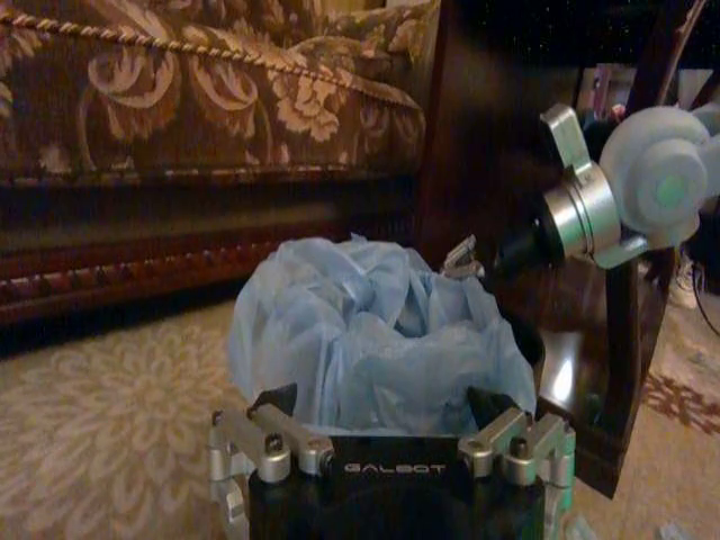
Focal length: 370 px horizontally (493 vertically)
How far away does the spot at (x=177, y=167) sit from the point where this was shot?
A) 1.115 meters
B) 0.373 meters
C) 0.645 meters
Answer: C
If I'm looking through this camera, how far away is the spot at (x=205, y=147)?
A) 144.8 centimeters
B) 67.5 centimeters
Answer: B
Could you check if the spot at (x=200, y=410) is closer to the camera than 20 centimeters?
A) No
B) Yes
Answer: A
